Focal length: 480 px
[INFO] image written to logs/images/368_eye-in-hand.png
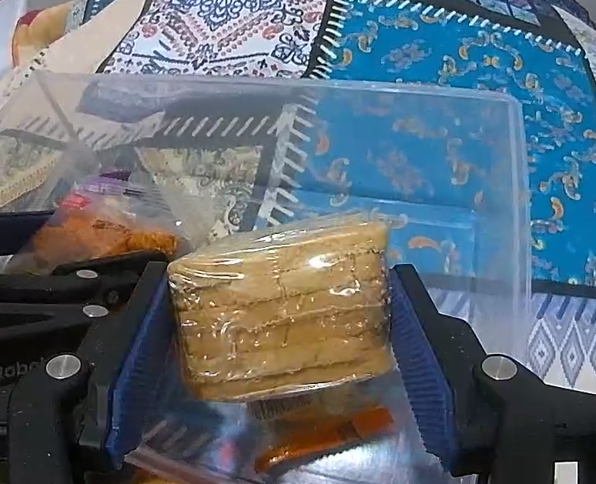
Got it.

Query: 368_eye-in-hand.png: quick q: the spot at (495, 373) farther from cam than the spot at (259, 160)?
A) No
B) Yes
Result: A)
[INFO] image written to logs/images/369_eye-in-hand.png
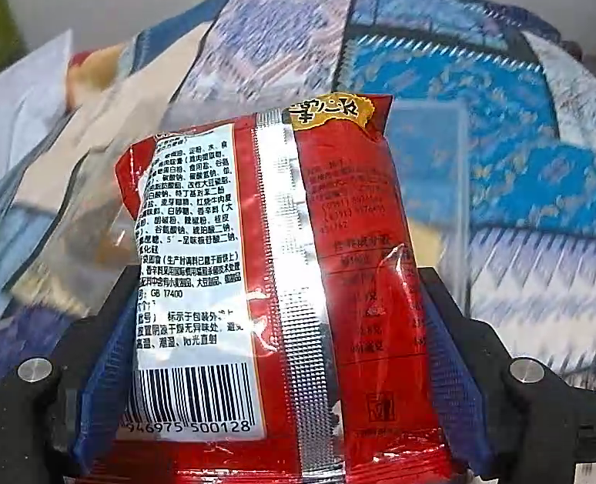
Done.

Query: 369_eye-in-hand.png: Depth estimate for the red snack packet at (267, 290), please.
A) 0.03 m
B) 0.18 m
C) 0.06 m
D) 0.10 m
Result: D)
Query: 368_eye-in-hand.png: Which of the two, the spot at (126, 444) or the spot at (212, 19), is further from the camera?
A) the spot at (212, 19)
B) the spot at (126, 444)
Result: A)
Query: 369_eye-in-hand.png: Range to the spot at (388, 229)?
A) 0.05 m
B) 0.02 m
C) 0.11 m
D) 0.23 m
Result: C)
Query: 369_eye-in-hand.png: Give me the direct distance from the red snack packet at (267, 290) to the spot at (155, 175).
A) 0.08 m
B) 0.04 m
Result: B)
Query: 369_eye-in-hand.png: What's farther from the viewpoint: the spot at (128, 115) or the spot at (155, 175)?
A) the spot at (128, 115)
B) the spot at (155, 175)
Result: A)
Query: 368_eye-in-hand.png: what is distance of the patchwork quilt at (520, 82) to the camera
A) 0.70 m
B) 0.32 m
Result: B)
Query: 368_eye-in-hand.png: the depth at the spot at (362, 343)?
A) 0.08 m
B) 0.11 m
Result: B)
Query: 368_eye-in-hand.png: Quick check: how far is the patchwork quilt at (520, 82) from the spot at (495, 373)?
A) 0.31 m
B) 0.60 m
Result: A)
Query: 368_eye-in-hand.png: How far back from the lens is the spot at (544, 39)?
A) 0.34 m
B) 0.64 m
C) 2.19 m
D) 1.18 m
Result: A)
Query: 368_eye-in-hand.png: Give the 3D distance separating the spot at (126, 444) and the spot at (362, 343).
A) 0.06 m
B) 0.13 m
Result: A)
